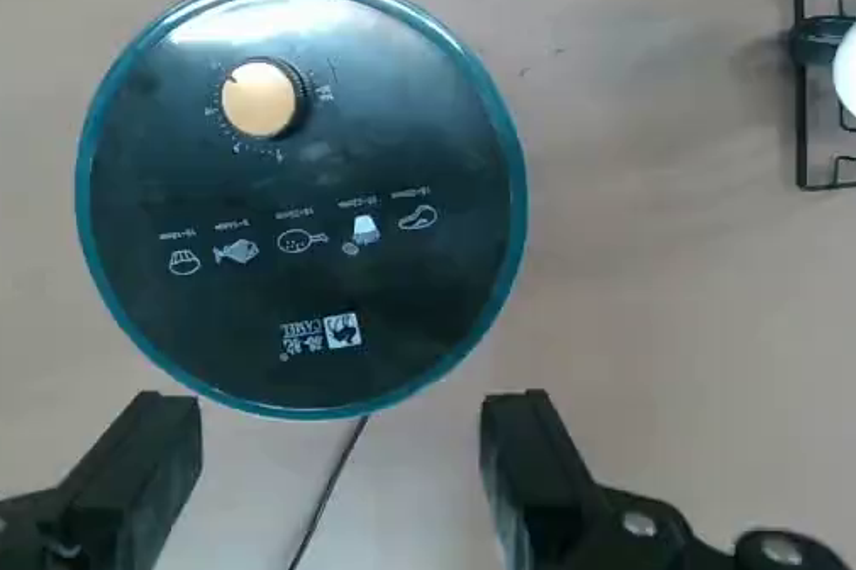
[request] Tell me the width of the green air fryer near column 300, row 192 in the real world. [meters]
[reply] Best guess: 0.209 meters.
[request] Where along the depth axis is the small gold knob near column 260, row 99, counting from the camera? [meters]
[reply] The small gold knob near column 260, row 99 sits about 0.271 meters away.
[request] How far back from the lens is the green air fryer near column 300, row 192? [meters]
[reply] It's roughly 0.297 meters from the lens.
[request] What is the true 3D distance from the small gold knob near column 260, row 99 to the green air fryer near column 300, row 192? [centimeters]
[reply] The distance is about 4.8 centimeters.
